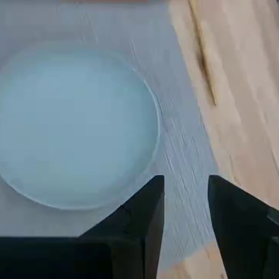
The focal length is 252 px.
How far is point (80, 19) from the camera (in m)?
0.33
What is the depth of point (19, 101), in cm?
28.5
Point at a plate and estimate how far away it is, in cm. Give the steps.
Location: (68, 125)
Endpoints: (6, 62), (126, 182)
Size in the image = sqrt((126 - 6)**2 + (182 - 62)**2) = 170 px
True size ~ 18.9 cm
Depth = focal length * true size / size in the image = 252 * 18.9 / 170 = 28.0 cm
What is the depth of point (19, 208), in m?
0.28
